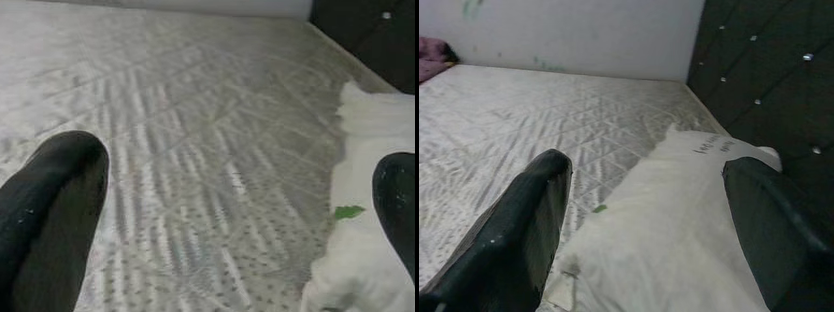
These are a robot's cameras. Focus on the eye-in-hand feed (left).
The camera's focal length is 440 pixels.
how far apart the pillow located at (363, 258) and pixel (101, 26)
Around 1030 mm, point to point.
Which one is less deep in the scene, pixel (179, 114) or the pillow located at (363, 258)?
The pillow located at (363, 258) is closer.
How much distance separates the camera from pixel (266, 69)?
I'd estimate 1177 mm.
